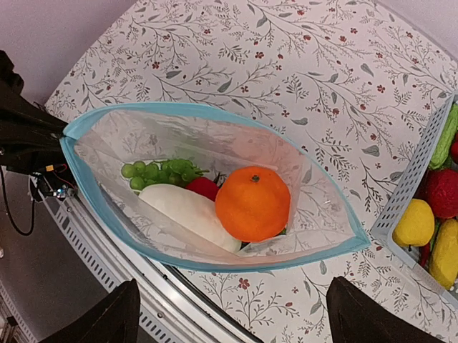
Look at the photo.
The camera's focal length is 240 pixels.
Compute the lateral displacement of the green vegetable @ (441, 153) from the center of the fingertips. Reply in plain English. Around 32.4 cm to the right.
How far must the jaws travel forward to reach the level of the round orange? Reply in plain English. 11.6 cm from the fingertips.
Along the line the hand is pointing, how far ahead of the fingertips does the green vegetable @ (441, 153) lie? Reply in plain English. Approximately 19.7 cm.
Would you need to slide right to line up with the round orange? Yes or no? Yes.
